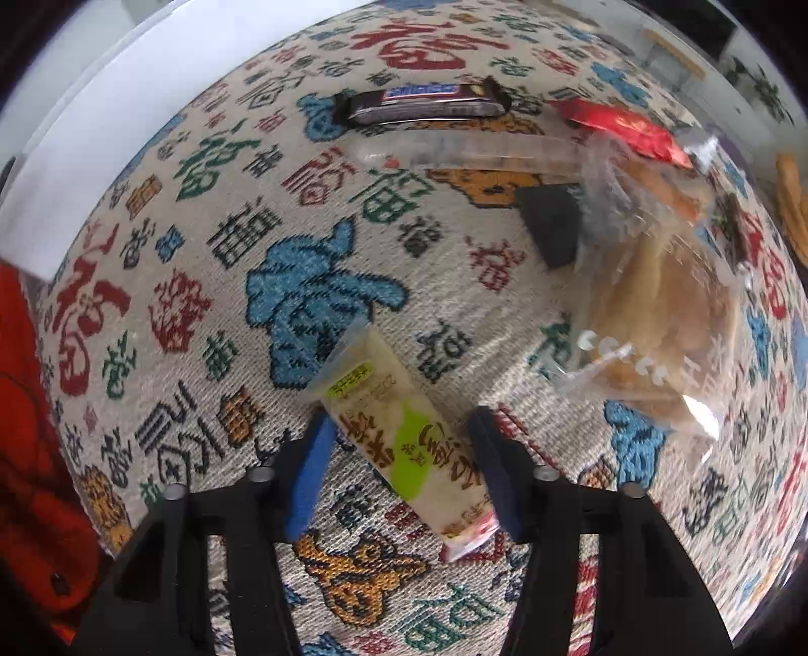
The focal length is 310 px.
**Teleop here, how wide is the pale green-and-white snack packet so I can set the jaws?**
3 centimetres

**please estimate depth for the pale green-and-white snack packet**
11 centimetres

